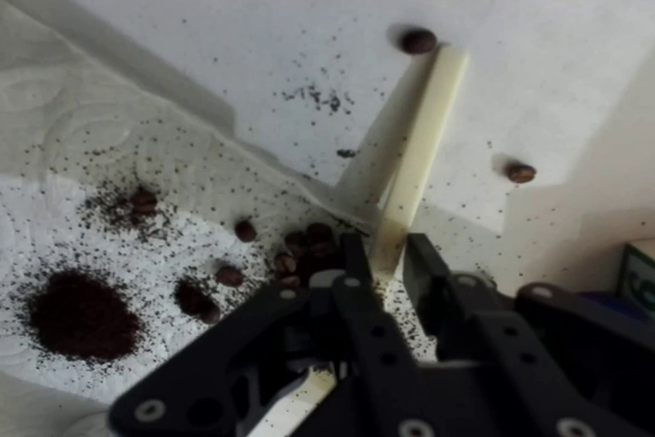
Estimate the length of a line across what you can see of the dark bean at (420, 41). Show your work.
Physical size ~ 1.2 cm
Endpoints: (401, 41), (436, 41)
Size in the image = 436 - 401 = 35 px
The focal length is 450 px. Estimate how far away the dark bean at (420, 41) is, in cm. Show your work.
Distance = focal length * physical size / size in the image = 450 * 1.2 / 35 = 15.4 cm
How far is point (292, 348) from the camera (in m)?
0.119
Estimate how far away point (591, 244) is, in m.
0.181
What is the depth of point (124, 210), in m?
0.169
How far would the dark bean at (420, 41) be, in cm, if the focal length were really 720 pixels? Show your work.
Distance = focal length * physical size / size in the image = 720 * 1.2 / 35 = 24.7 cm
